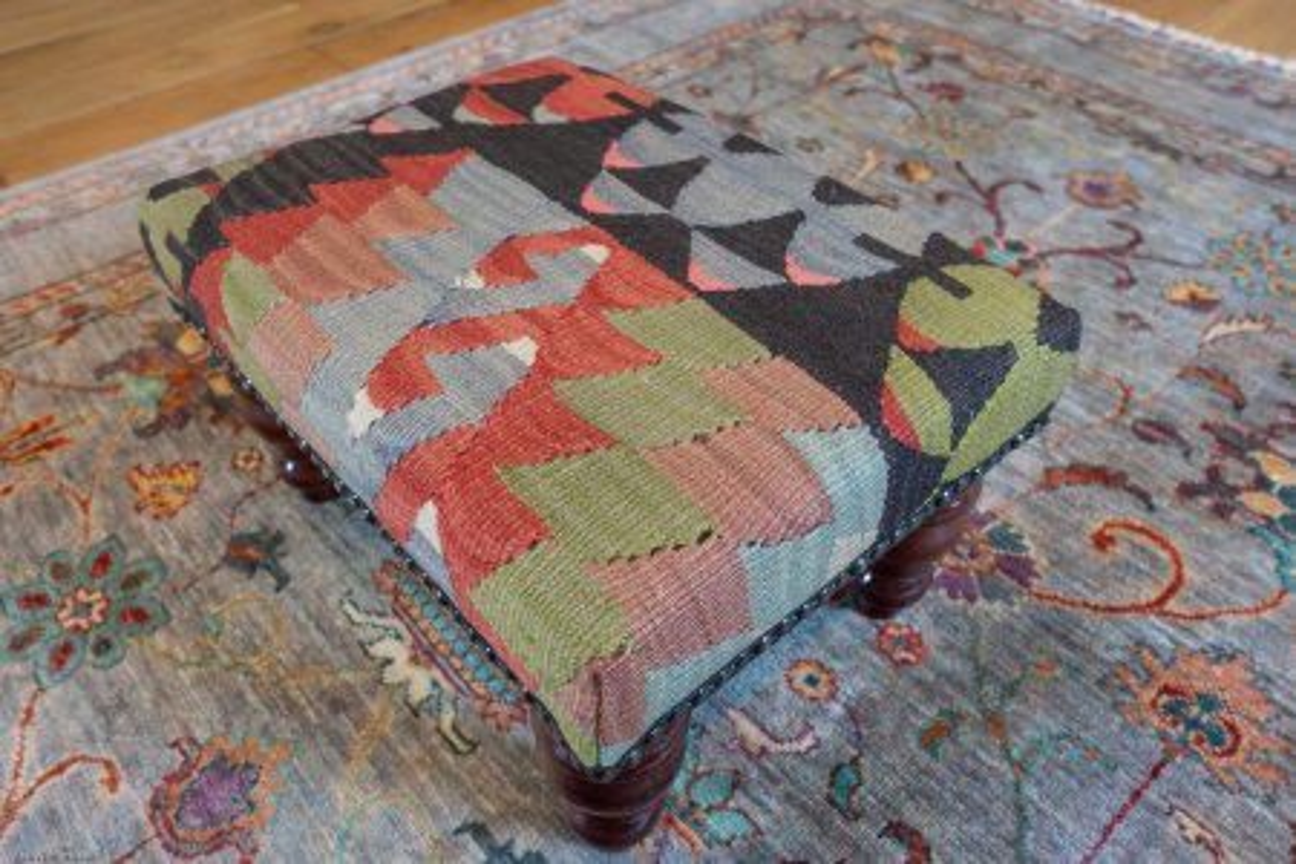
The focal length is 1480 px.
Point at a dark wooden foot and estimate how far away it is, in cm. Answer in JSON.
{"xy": [620, 793], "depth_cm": 78.8}
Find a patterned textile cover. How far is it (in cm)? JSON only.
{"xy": [609, 370], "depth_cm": 80.0}
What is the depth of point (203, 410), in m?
1.131
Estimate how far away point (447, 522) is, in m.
0.742
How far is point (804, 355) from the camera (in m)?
0.809
